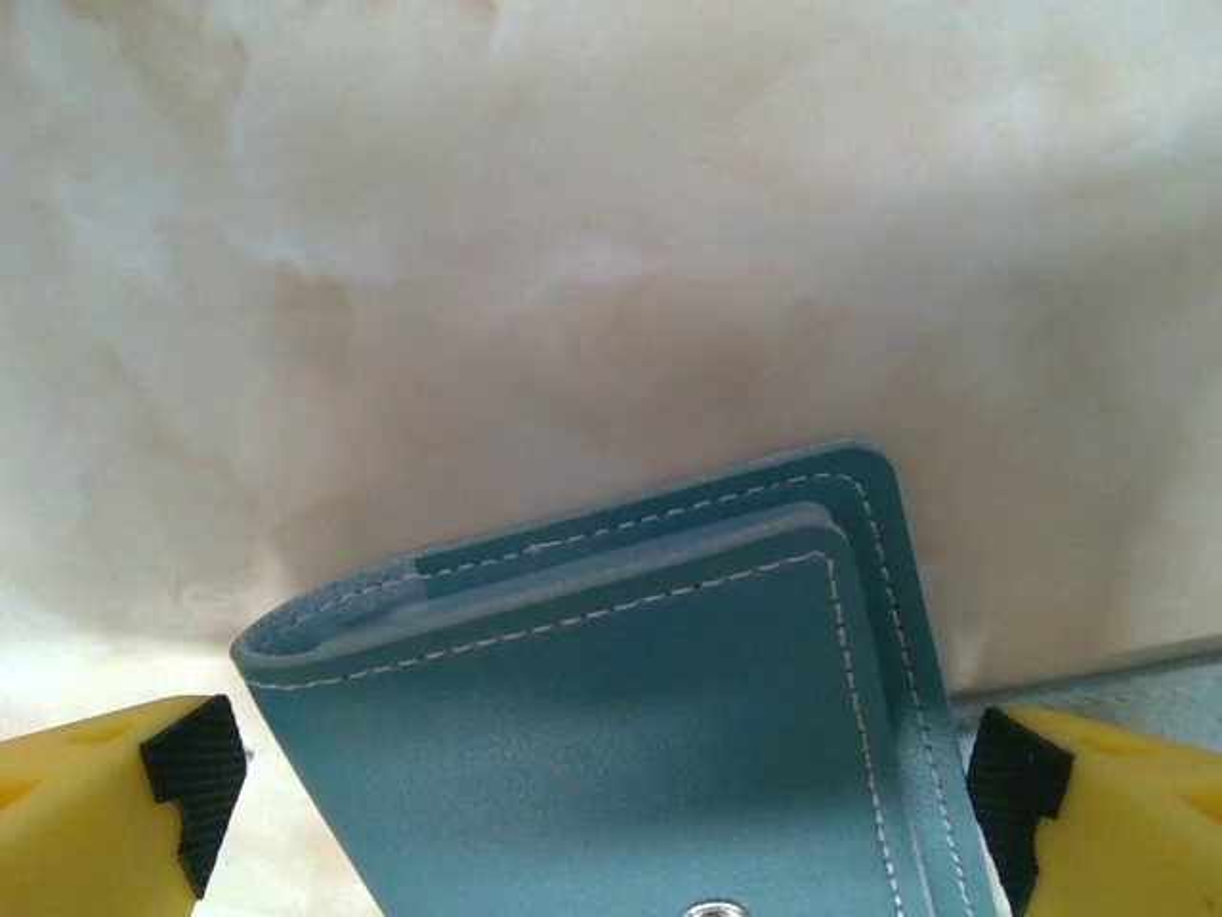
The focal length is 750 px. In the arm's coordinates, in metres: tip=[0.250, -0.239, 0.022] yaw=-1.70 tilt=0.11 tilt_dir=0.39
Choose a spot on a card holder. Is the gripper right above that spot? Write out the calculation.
Card holder: pixel (663, 702)
Going straight down, the gripper lands at: (604, 739)
Offset right in the image ≈ 0.008 m
Offset up in the image ≈ 0.011 m
Image right, in the arm's axes = (cos(yaw), sin(yaw)) = (cos(-1.70), sin(-1.70)) = (-0.129, -0.992)
Image up, in the arm's axes = (-sin(yaw), cos(yaw)) = (0.992, -0.129)
Move = offset right × image right + offset up × image up = 0.008 × (-0.129, -0.992) + 0.011 × (0.992, -0.129) = (0.010, -0.009) m
Target = tip + move = (0.250, -0.239) + (0.010, -0.009) = (0.260, -0.248) m
Length of the move = √(0.010² + (-0.009)²) = 0.013 m
Lined up (within 0.02 m)? 0.013 < 0.02, so yes
